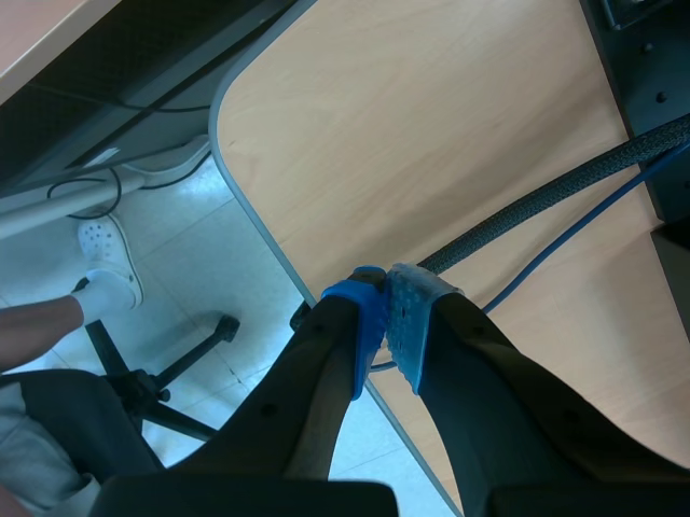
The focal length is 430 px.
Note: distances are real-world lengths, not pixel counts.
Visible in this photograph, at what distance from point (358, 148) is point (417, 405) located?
8.62 inches

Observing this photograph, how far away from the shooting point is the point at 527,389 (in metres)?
0.071

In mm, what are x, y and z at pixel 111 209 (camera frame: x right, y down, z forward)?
(-622, -149, 1103)

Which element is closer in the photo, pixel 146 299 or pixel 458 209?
pixel 458 209

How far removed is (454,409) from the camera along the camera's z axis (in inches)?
3.65

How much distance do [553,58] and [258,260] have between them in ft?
3.213

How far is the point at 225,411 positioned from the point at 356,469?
45.6 centimetres

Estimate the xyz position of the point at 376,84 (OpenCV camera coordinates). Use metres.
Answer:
(0.018, -0.118, 0.273)

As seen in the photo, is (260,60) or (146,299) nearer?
(260,60)

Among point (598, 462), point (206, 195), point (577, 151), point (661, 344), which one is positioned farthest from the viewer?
point (206, 195)

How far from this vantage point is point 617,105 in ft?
0.839

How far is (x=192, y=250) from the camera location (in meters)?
1.158

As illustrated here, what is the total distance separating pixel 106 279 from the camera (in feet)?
3.726

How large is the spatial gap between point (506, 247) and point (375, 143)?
0.381 ft

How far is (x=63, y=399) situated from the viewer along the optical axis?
72.5 cm

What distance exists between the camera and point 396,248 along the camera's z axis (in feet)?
1.031

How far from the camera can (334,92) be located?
0.277m

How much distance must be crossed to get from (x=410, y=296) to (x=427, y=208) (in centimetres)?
19.7

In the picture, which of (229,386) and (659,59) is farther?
(229,386)

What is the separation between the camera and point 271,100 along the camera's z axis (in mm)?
285

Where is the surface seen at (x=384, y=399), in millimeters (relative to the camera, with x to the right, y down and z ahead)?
(30, 115, 365)

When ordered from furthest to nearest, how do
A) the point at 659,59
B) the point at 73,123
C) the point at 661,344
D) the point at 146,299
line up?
the point at 146,299 → the point at 73,123 → the point at 661,344 → the point at 659,59

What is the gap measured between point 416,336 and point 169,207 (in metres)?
1.131
